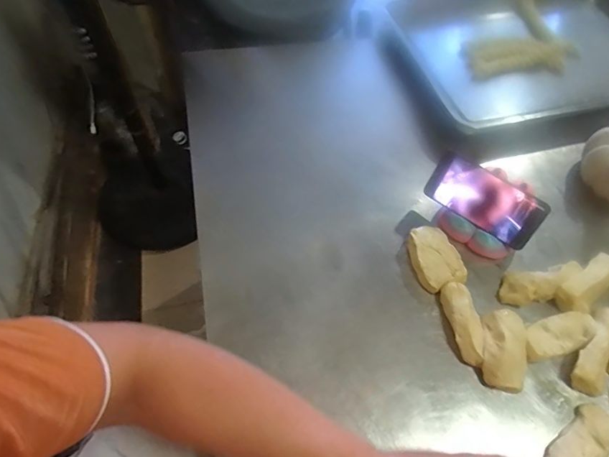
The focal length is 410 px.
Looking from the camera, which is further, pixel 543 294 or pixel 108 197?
pixel 108 197

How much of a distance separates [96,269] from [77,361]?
48.65 inches

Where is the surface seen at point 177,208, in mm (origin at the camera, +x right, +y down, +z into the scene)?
(-443, -70, 1489)

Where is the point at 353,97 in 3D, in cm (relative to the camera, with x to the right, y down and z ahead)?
(9.5, -24.8, 76.7)

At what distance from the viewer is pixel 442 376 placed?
0.49 m

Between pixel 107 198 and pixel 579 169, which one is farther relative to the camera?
pixel 107 198

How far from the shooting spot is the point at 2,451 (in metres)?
0.26

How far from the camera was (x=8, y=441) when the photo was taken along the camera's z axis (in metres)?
0.26

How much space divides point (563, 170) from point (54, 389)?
0.77 m

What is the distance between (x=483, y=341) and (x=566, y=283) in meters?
0.15

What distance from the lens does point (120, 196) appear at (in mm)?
1492

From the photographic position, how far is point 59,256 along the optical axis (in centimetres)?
141.0

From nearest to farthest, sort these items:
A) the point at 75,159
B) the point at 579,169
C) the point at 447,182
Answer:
the point at 447,182
the point at 579,169
the point at 75,159

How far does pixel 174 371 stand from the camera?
378 millimetres

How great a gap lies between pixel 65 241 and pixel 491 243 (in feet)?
4.41

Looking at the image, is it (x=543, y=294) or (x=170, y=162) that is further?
(x=170, y=162)

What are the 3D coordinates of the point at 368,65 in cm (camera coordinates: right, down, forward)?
(12.2, -30.9, 76.4)

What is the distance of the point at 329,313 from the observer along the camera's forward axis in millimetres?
553

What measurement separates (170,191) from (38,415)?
1.27 meters

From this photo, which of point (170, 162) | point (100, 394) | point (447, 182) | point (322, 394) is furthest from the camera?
point (170, 162)

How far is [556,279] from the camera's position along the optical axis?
53.1 cm

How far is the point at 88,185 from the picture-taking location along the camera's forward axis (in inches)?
59.30
